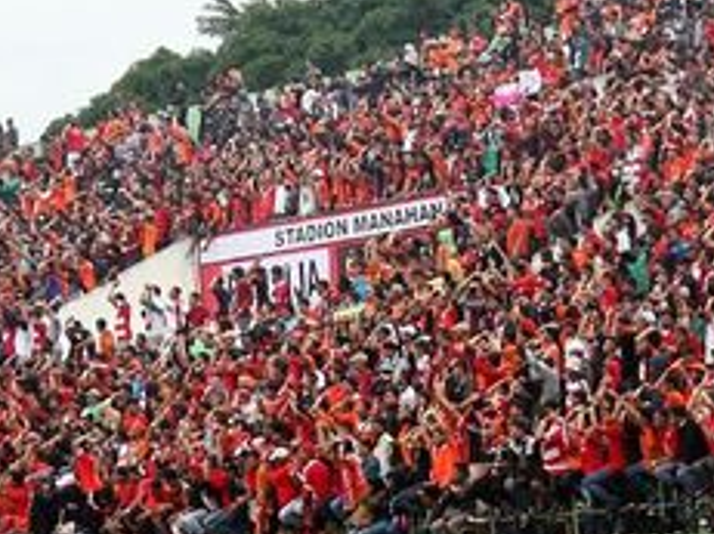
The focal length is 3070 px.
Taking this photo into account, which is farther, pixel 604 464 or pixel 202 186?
pixel 202 186

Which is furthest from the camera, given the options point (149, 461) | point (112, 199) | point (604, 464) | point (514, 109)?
point (112, 199)

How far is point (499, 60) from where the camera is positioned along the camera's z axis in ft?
145

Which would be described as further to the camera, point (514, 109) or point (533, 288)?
point (514, 109)

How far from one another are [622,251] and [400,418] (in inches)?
138

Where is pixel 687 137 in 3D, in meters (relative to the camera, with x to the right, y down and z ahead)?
(3.81, -1.50, 35.37)

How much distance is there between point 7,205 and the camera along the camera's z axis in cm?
5152

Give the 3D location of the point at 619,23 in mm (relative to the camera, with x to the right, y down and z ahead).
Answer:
(3580, -3334, 41897)

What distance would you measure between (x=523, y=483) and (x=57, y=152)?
24490mm

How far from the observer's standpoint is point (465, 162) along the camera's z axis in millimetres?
40367

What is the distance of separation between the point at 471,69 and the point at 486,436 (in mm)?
15938

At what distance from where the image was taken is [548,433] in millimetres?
28165

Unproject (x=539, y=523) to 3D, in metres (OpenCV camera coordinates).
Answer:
(1.74, 2.45, 29.27)

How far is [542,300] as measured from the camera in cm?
3188

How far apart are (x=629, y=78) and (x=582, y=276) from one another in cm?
739

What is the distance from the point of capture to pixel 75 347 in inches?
1622

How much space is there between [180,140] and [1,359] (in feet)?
23.6

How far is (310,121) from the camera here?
46.7 m

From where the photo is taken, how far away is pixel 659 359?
2771cm

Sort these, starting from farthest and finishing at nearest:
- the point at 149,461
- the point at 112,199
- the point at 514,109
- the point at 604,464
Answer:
the point at 112,199, the point at 514,109, the point at 149,461, the point at 604,464

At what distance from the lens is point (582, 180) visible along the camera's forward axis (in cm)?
3532

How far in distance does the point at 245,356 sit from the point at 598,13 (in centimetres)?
901

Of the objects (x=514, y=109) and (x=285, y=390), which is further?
(x=514, y=109)
